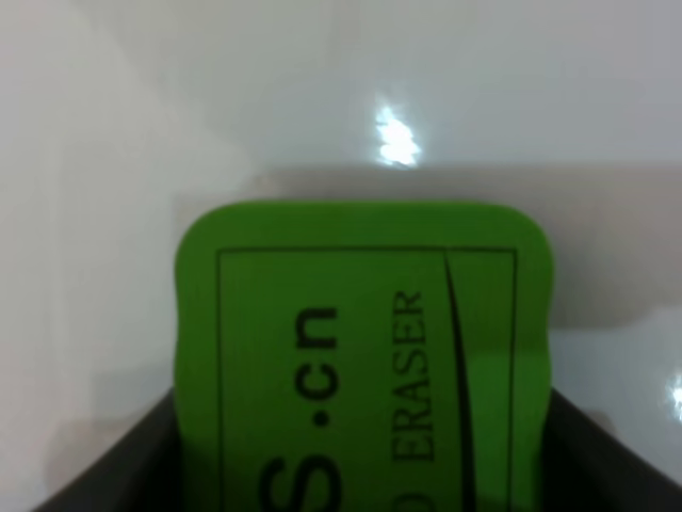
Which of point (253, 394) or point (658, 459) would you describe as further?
point (658, 459)

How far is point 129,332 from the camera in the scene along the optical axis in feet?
0.396

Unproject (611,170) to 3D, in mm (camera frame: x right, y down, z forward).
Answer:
(47, -16, 112)

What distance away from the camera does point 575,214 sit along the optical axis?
114mm

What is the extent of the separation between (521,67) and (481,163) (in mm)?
17

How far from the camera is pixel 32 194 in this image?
0.382ft

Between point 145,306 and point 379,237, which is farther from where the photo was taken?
point 145,306

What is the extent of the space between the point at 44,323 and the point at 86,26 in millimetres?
54

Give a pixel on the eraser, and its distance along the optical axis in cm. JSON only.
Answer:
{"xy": [362, 353], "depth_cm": 9.5}

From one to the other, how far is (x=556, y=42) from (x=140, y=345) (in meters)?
0.091

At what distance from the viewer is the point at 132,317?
0.394ft

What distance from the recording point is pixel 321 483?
0.098 metres

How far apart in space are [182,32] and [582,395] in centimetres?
9.7

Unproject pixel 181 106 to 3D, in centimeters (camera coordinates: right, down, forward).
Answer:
(-2.7, -2.7, 11.3)

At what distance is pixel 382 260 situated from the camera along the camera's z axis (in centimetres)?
9.4

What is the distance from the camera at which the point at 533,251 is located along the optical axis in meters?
0.094

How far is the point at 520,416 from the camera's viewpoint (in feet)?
0.319
